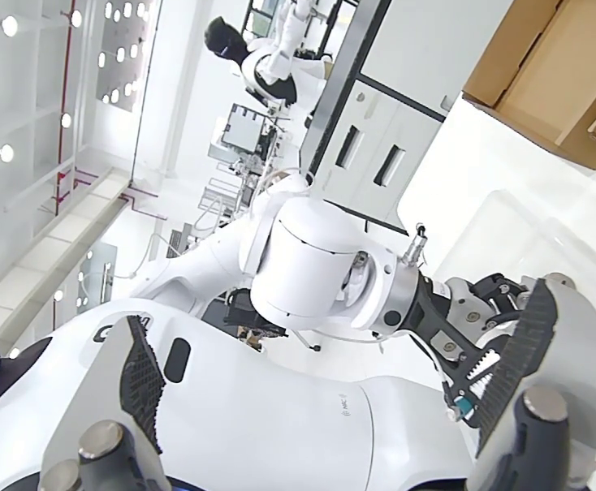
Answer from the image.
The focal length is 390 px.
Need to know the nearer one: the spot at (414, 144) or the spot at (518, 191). the spot at (518, 191)
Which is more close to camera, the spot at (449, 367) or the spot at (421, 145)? the spot at (449, 367)
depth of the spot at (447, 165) approximately 77.0 cm
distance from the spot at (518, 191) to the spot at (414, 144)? approximately 59.9 cm
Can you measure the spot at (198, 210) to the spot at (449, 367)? approximately 650.5 cm
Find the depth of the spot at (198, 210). approximately 651.3 cm
